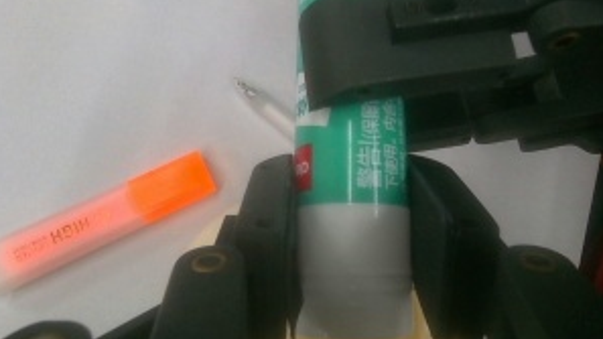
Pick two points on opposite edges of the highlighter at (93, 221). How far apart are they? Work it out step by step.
Physical span ≈ 2.3 cm
Edge pixels: (85, 203), (105, 245)
Span in pixels = √((105 − 85)² + (245 − 203)²) = 47 px
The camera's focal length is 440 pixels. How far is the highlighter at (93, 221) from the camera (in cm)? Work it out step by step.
Depth = focal length × physical span / span in pixels = 440 × 2.3 / 47 = 21.5 cm
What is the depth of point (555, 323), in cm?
5.7
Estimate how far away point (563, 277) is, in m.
0.066
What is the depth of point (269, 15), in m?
0.263
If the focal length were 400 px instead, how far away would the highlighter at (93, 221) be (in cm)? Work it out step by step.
Depth = focal length × physical span / span in pixels = 400 × 2.3 / 47 = 19.6 cm
